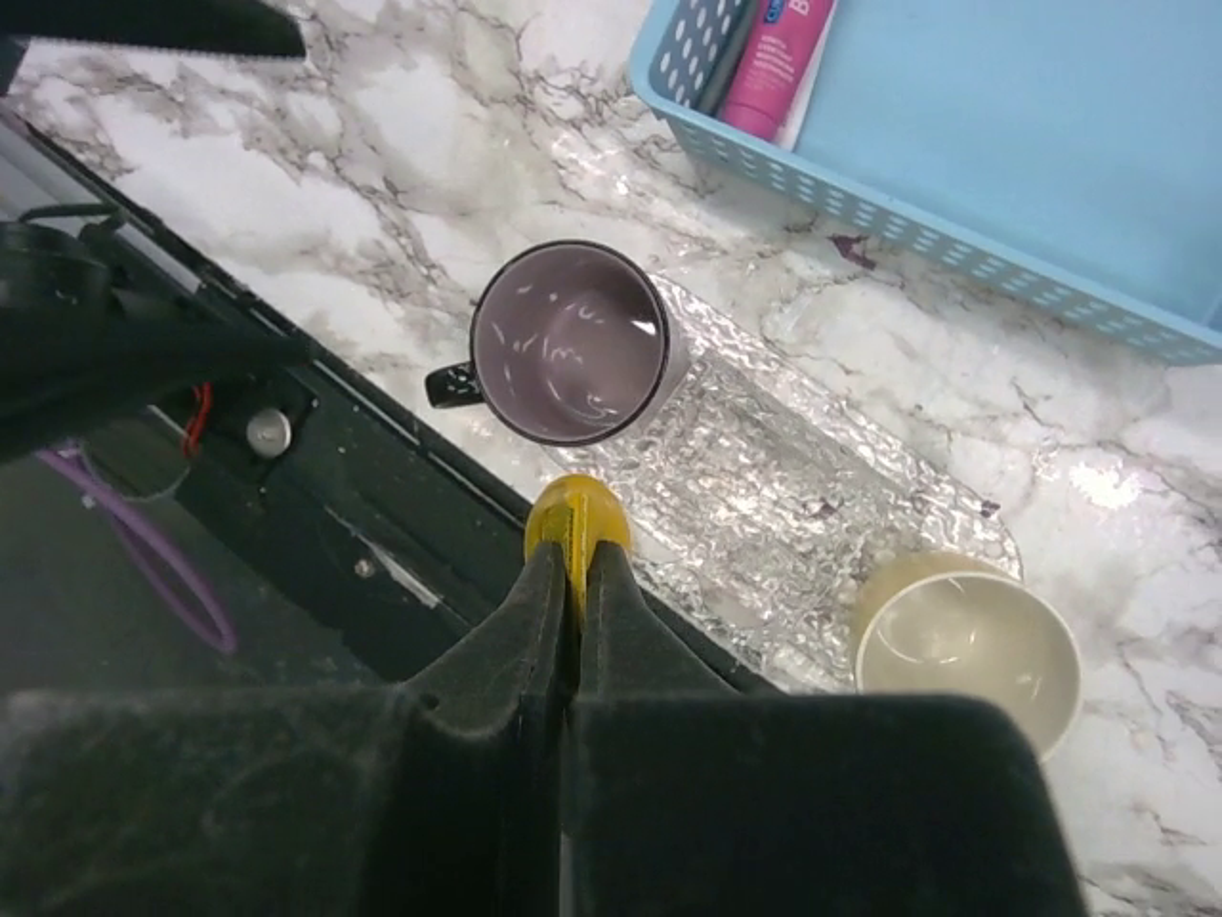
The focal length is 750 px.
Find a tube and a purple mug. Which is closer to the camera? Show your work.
Tube: pixel (783, 42), depth ~ 35.1 cm
Purple mug: pixel (579, 352), depth ~ 40.4 cm
Comparison: 35.1 < 40.4
Answer: tube
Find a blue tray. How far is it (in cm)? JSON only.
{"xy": [1028, 144], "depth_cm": 35.8}
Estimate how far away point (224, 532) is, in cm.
46.7
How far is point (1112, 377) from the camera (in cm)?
35.7
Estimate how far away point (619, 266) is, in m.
0.323
